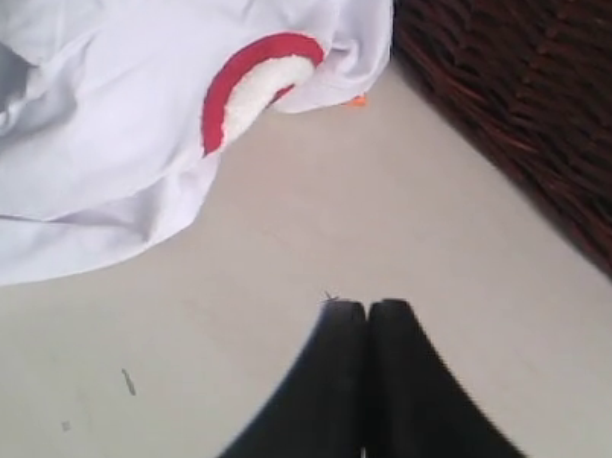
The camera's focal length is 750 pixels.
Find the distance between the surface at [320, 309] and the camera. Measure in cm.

38.2

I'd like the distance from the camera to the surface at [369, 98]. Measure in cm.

43.2

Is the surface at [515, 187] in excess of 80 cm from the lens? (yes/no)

no

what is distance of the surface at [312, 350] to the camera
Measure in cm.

10.0

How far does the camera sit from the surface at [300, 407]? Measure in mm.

87

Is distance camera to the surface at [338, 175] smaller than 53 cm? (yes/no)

yes

